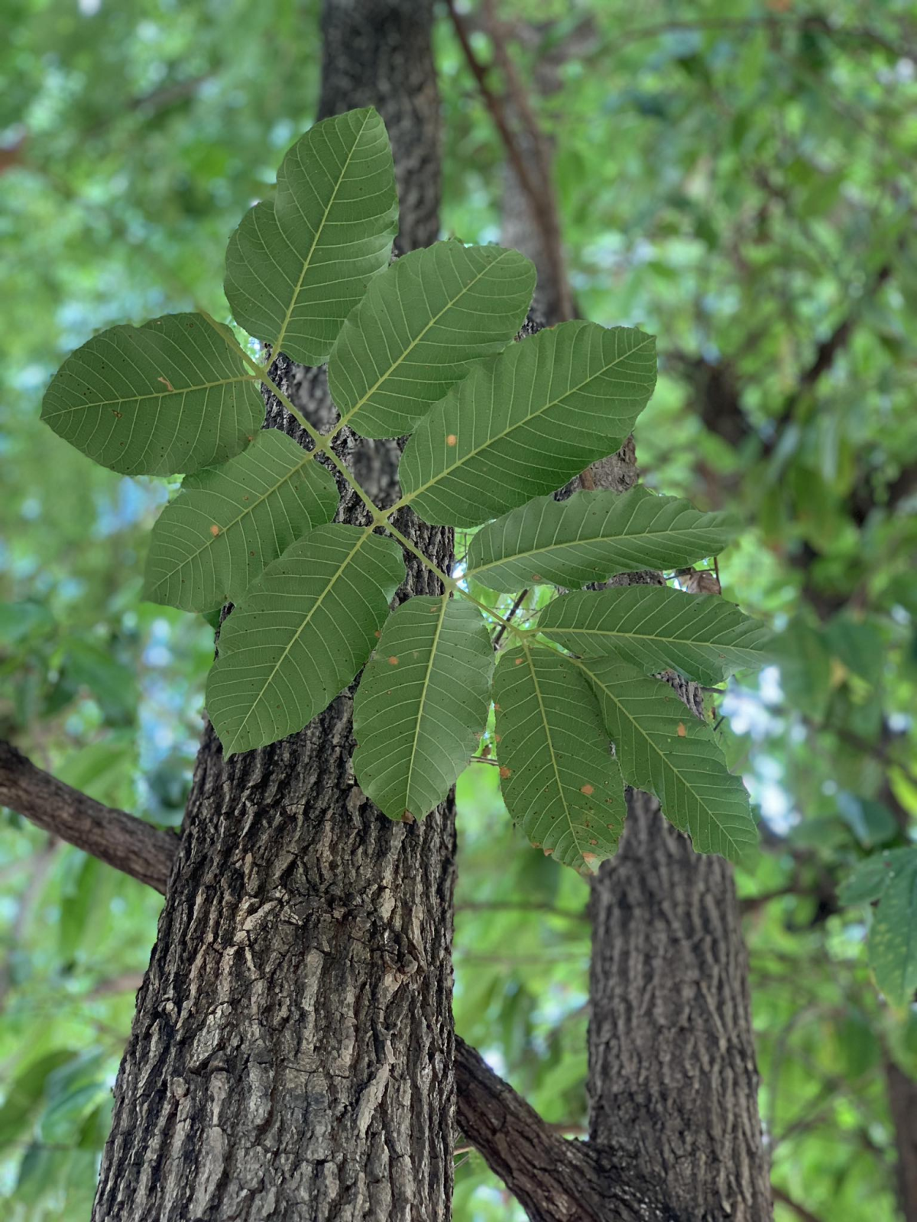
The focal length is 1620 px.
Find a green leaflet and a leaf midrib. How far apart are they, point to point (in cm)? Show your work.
Green leaflet: at (592, 539), depth: about 60.4 cm
Leaf midrib: at (516, 425), depth: about 58.6 cm
Difference across the image: about 4.9 cm
Depth difference = 60.4 - 58.6 = 1.8 cm
Total distance = sqrt(difference across the image^2 + depth difference^2) = sqrt(4.9^2 + 1.8^2) = 5.2 cm
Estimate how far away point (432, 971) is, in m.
0.68
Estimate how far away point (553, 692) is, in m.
0.62
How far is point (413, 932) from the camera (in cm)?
67.8
